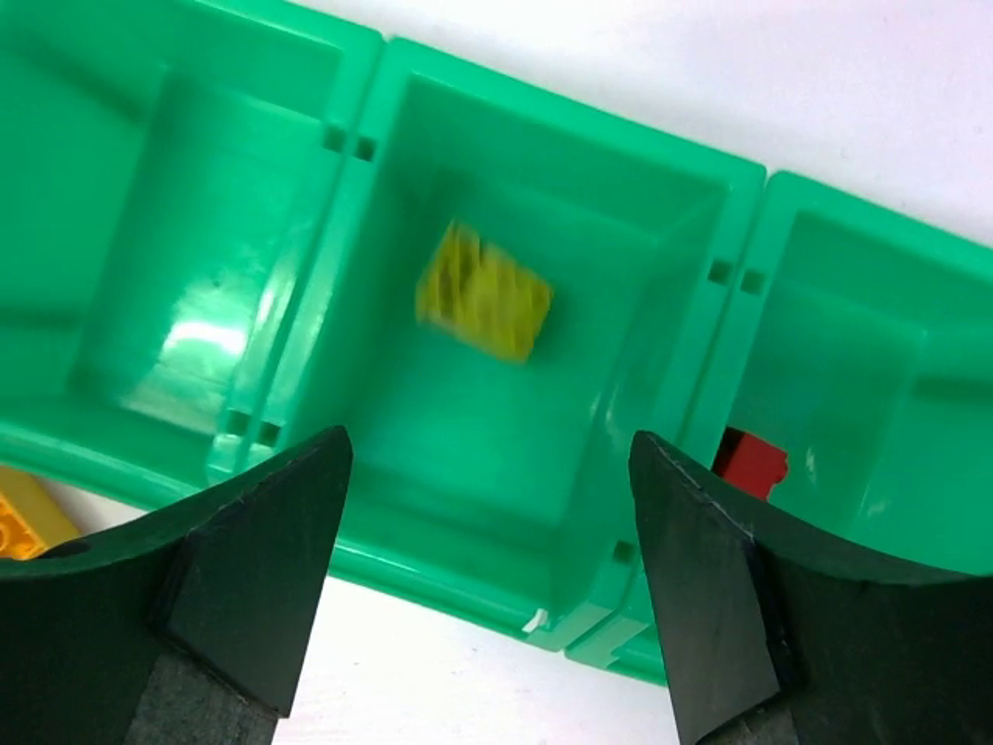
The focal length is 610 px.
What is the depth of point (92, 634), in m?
0.058
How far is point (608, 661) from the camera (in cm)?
21.7
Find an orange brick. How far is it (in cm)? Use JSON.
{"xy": [24, 520], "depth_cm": 23.5}
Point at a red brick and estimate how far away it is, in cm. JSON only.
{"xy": [751, 461], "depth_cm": 22.4}
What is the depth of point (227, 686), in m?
0.086
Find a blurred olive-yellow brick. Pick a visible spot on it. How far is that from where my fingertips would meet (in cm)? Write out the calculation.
Where the fingertips would meet: at (488, 445), depth ≈ 14.9 cm
Blurred olive-yellow brick: at (484, 291), depth ≈ 22.8 cm
Ahead = object depth - fingertip depth = 22.8 - 14.9 = 7.9 cm
Right of the fingertips ≈ -0.4 cm
Down from the fingertips ≈ -4.8 cm
Distance = sqrt(ahead^2 + right^2 + down^2) = sqrt(7.9^2 + (-0.4)^2 + (-4.8)^2) = 9.3 cm
